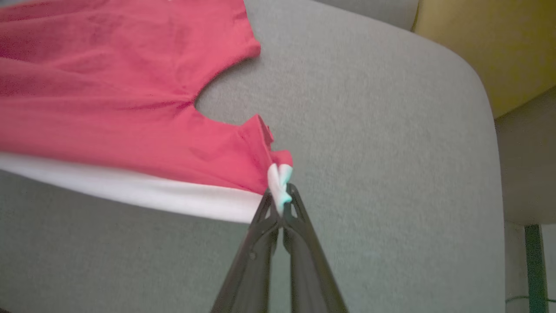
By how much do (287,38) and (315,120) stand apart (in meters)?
0.13

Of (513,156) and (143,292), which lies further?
(513,156)

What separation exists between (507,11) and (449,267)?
44.3 cm

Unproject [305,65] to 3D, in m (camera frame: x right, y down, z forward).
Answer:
(0.033, -0.135, 0.266)

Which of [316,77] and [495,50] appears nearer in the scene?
[316,77]

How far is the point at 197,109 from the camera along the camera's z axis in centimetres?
22.5

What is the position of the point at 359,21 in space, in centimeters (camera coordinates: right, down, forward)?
(12.6, -23.7, 32.6)

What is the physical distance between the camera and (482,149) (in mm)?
275

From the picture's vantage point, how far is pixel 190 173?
0.18 m

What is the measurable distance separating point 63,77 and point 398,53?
412 millimetres

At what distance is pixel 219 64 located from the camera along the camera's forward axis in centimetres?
24.0

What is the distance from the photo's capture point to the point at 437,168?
246mm

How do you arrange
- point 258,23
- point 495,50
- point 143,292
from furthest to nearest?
point 495,50, point 258,23, point 143,292

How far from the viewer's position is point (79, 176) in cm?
18.4

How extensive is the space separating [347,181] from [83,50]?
314mm

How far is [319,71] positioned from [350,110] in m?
0.07

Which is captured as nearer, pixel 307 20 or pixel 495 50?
pixel 307 20

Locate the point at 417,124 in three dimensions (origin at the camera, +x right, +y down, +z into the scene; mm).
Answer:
(172, -61, 263)

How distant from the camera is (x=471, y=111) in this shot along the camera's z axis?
29.9 centimetres

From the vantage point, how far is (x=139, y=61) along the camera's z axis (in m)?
0.22

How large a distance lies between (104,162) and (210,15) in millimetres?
216

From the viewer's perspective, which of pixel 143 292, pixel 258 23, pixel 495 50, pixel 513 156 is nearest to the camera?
pixel 143 292

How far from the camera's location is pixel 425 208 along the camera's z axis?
0.23 metres
